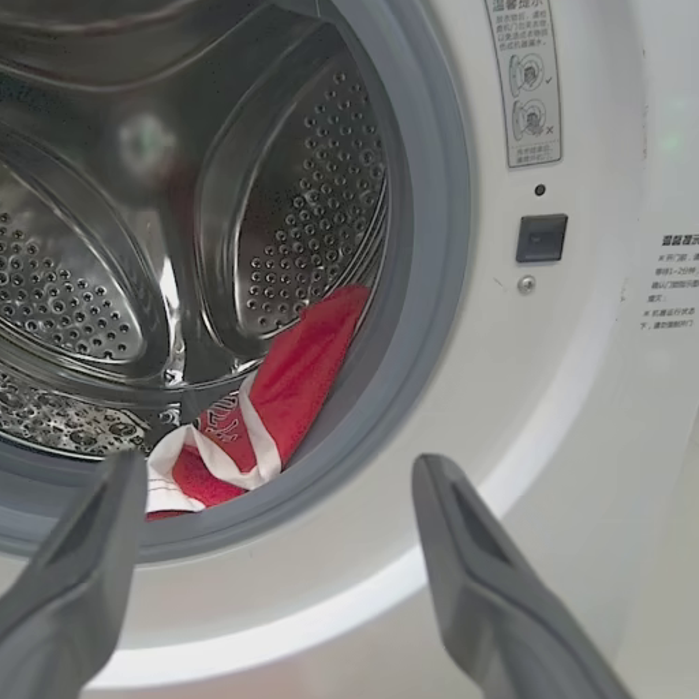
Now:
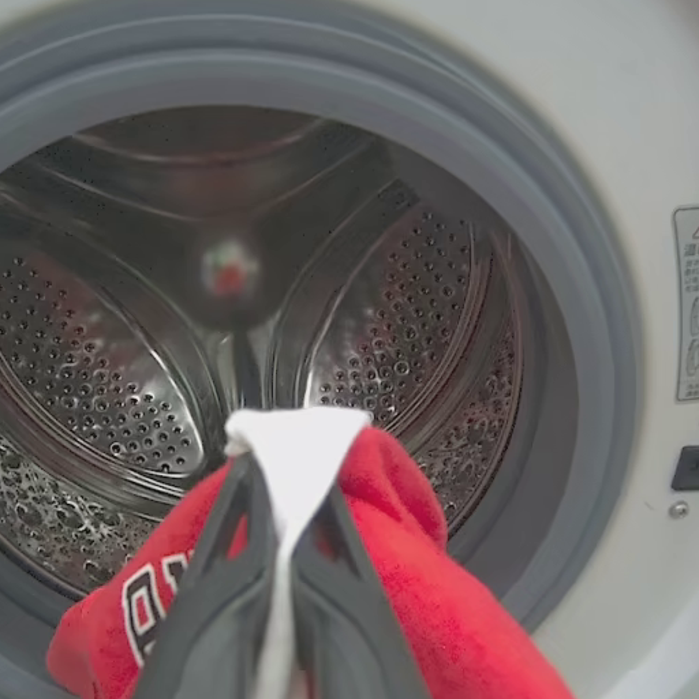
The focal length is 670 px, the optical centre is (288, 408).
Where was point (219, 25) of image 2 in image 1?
out of view
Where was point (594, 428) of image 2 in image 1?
[424, 192]
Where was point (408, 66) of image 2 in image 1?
out of view
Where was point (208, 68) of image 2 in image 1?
out of view
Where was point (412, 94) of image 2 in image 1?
out of view
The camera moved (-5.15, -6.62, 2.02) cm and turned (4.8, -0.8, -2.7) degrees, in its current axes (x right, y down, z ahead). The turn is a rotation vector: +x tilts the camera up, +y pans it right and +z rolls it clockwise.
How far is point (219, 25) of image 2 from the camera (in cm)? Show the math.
Match in image 1: out of view, so can't triangulate
Depth by eye: about 19.7 cm
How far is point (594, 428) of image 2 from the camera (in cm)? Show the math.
Match in image 1: (424, 192)
Lens distortion: small
With the camera's turn undone = (424, 192) rotated by (-4.8, 0.8, 2.7) degrees = (439, 259)
Disparity in y = 259 - 428 = -169 px
Pixels from centre = 259 - 408 = -149 px
Depth = (focal length * move down - pixels from centre * move ahead) / disparity = (670 * (-6.62) - (-149) * 2.02) / (-169) = (-4435.4 - (-300.98)) / (-169) = -4134.42 / (-169) = 24.5 cm
